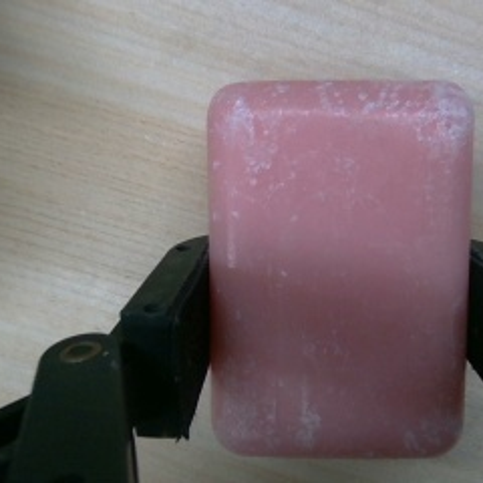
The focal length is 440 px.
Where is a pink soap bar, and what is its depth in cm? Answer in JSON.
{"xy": [341, 155], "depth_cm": 6.7}
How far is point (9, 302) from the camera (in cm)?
11.7
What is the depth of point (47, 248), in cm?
11.5
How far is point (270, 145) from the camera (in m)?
0.067
